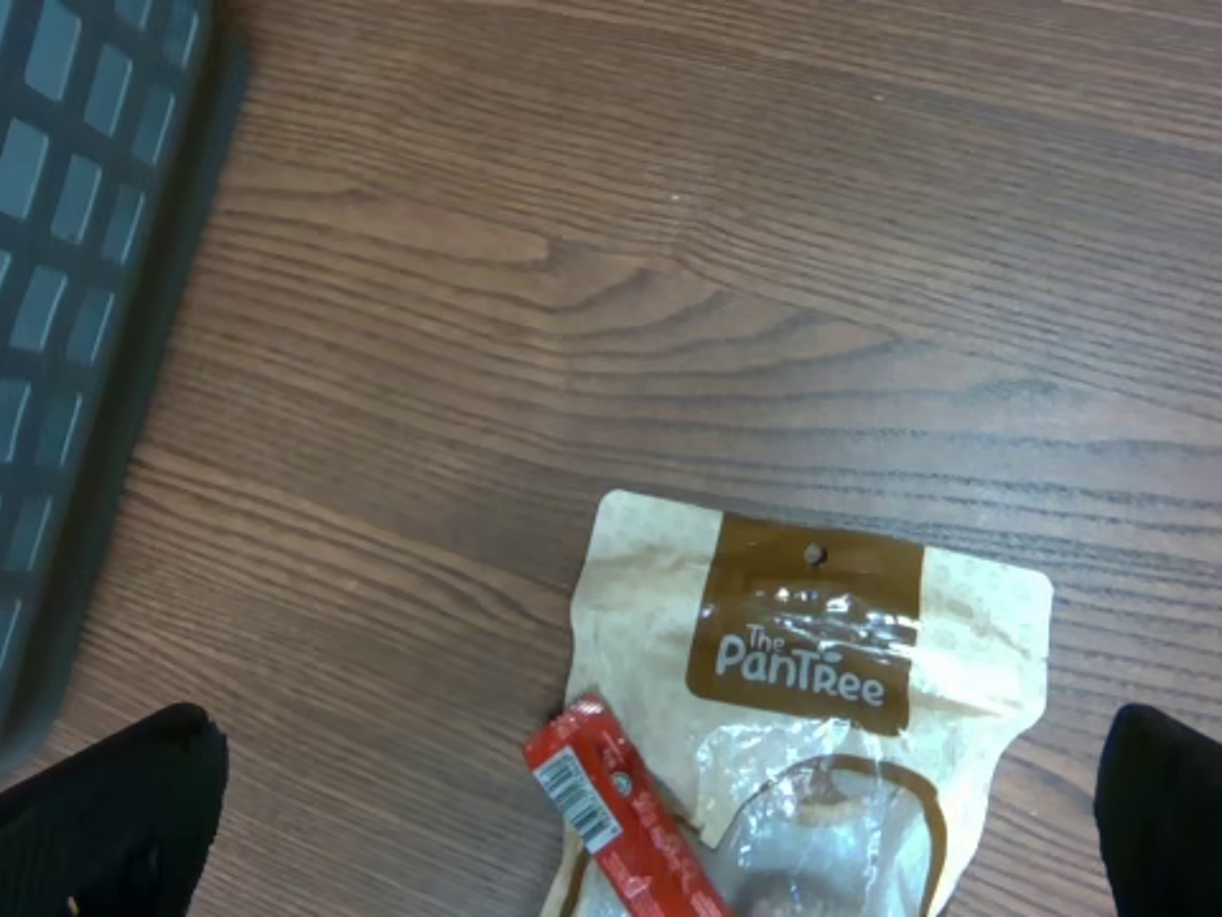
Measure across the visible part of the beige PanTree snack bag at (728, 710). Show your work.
Actual size ≈ 14.6 cm
Edges: (569, 683), (998, 758)
Apparent size = sqrt((998 - 569)^2 + (758 - 683)^2) = 436 px
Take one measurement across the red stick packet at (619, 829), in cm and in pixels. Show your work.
Actual size ≈ 2.8 cm
Edges: (588, 851), (660, 803)
Apparent size = sqrt((660 - 588)^2 + (851 - 803)^2) = 87 px
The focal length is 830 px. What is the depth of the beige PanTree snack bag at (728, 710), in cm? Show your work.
Depth = focal length * actual size / apparent size = 830 * 14.6 / 436 = 27.8 cm
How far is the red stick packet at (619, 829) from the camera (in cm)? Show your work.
Depth = focal length * actual size / apparent size = 830 * 2.8 / 87 = 26.7 cm
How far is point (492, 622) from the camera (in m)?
0.30
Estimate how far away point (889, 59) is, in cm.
30.2
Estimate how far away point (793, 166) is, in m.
0.30
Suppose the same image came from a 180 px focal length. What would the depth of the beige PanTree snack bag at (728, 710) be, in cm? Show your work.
Depth = focal length * actual size / apparent size = 180 * 14.6 / 436 = 6.0 cm
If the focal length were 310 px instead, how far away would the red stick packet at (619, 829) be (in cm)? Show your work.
Depth = focal length * actual size / apparent size = 310 * 2.8 / 87 = 10.0 cm
